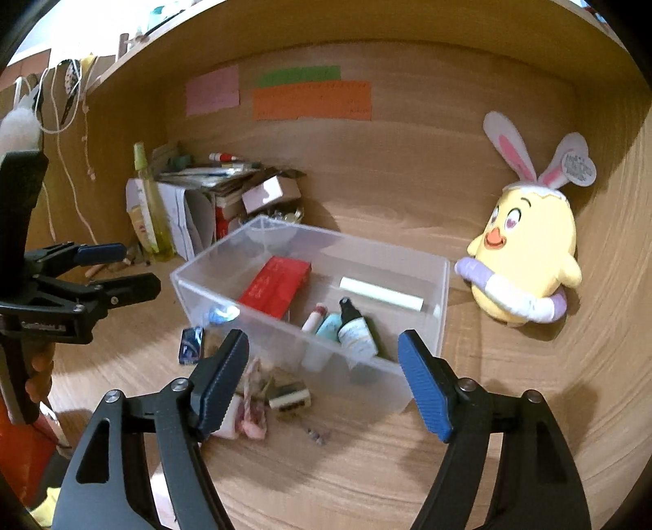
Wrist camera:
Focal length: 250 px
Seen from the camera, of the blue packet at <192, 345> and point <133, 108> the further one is point <133, 108>.
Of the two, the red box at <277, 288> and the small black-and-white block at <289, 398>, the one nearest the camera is the small black-and-white block.
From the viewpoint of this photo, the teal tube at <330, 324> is 26cm away.
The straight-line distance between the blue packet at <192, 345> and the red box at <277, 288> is 12cm.
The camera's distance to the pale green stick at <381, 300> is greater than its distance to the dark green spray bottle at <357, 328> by 8cm.
